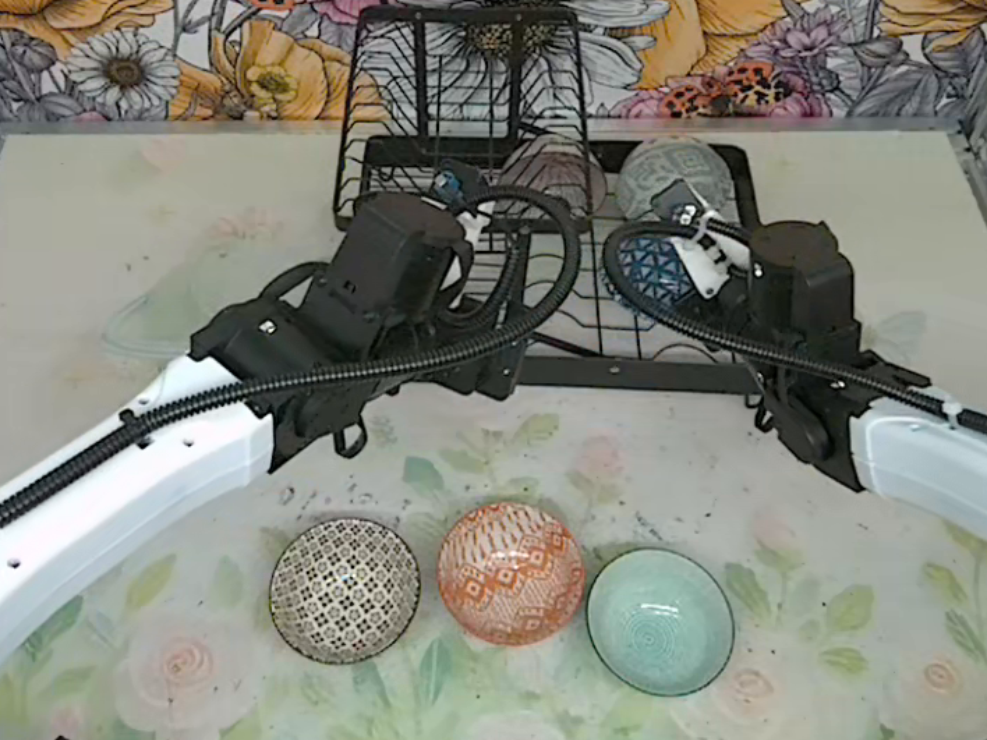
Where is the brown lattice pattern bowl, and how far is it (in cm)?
(346, 590), 87.9 cm
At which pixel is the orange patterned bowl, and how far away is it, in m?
(510, 573), 0.892 m
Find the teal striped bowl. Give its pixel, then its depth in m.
(660, 620), 0.865 m
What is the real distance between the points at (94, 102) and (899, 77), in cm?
94.9
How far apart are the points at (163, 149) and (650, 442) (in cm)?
64.6
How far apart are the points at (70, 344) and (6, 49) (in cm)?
37.1
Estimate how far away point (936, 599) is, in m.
0.893
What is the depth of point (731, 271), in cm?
78.5
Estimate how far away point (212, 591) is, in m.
0.895
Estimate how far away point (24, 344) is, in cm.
105.1
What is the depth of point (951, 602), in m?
0.885
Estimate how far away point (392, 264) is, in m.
0.585
